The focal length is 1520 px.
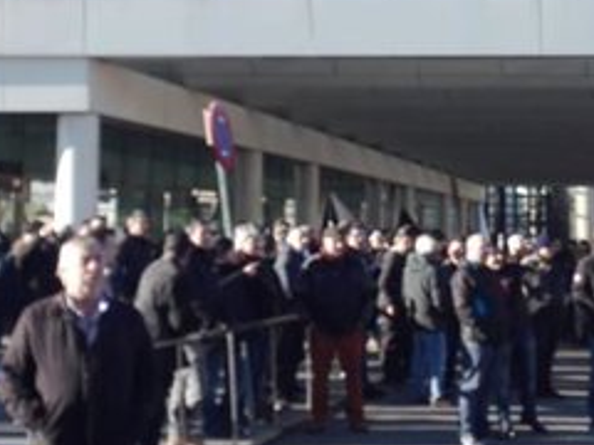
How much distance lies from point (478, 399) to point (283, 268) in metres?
3.26

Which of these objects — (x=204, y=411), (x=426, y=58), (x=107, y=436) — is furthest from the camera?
(x=426, y=58)

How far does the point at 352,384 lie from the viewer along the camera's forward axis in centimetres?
1340

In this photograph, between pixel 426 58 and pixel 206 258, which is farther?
pixel 426 58

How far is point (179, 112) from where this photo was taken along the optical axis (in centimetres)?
2380

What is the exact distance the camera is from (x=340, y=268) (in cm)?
1325

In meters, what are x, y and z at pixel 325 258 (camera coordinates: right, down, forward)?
(0.25, 0.31, 13.29)

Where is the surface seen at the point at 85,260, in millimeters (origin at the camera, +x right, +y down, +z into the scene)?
(-869, 156, 6300)

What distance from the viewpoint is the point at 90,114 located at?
65.9ft

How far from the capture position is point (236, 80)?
22.8 m

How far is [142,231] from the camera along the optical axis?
46.8 feet

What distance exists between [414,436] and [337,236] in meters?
1.92

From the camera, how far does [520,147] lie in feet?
129

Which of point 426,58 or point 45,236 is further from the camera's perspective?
point 426,58

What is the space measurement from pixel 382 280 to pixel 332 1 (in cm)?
505

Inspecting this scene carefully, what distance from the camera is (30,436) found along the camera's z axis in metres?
6.38

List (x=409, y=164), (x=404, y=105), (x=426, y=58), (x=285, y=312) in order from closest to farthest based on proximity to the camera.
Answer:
(x=285, y=312), (x=426, y=58), (x=404, y=105), (x=409, y=164)

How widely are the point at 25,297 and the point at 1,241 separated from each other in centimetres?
120

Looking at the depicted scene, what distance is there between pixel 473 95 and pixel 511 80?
235 cm

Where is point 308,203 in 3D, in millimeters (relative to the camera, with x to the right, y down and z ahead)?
(243, -405, 32772)

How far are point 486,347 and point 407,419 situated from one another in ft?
7.40

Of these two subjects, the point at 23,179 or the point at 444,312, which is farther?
the point at 23,179

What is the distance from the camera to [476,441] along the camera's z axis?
12473 millimetres
